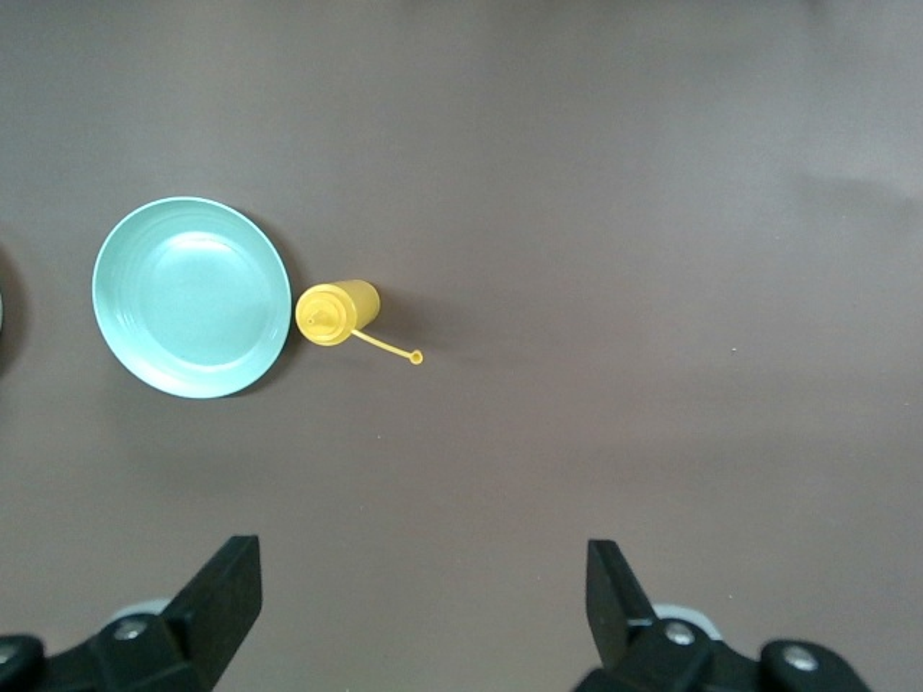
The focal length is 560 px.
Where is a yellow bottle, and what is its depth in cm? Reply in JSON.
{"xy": [335, 310], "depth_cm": 41.9}
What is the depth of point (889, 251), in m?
0.55
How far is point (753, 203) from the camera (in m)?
0.55
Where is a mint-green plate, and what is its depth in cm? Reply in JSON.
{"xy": [191, 280], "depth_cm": 56.3}
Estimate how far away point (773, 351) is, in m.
0.57
